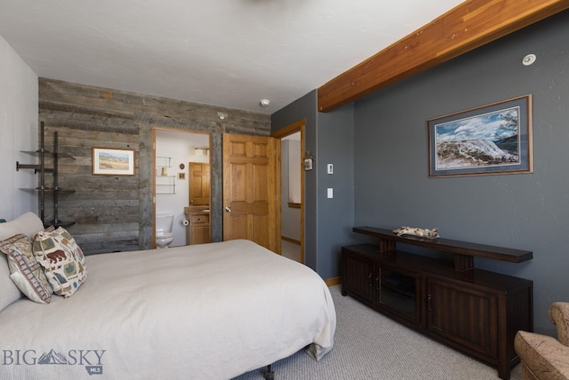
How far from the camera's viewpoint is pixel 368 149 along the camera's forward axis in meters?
3.48

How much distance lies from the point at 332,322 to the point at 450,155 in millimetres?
1947

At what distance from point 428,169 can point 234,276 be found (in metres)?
2.28

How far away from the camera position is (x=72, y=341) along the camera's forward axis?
3.90 ft

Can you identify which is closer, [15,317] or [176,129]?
[15,317]

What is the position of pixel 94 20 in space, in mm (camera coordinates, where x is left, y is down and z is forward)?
(1474, -1320, 2013)

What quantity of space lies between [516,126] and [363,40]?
1.44 metres

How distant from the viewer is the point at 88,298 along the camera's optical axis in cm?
145

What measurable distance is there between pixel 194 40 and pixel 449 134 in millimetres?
2554

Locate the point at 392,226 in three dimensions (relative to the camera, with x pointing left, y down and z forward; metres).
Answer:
(-1.32, 0.44, 3.15)

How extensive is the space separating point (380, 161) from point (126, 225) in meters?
3.45

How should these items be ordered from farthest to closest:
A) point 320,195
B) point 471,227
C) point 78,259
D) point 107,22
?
point 320,195, point 471,227, point 107,22, point 78,259

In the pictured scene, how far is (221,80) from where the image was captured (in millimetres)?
3115

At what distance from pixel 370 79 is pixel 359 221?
1.86 metres

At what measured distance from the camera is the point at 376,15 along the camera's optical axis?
77.5 inches

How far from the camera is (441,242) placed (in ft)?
7.60

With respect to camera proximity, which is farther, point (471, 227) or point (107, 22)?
point (471, 227)

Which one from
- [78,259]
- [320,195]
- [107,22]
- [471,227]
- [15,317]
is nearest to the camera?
[15,317]

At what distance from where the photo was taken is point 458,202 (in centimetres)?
249

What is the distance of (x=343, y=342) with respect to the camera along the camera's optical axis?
86.8 inches

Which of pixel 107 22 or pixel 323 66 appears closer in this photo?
pixel 107 22

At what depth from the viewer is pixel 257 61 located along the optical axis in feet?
8.73

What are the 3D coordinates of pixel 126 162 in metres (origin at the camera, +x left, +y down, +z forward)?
(2.12, -0.37, 3.48)
